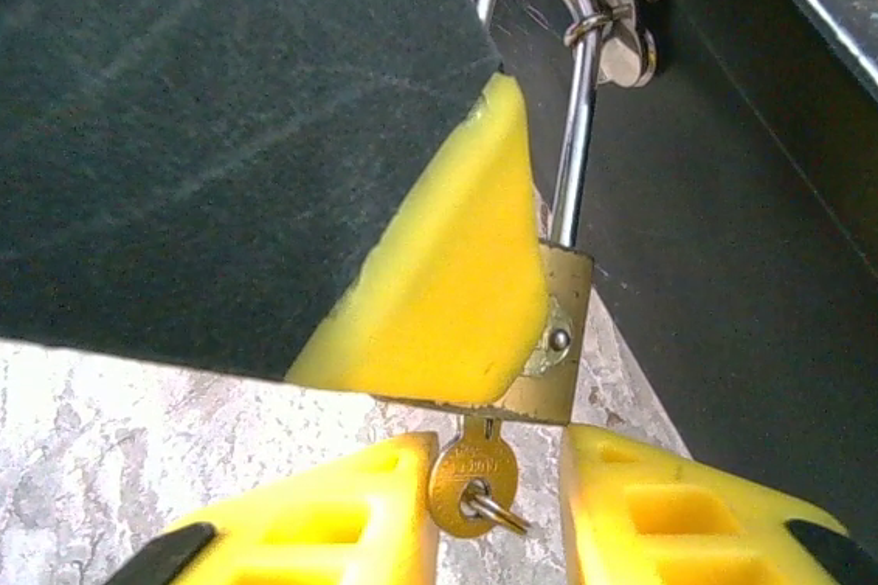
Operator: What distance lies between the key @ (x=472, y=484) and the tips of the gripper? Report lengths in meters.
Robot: It's 0.012 meters.
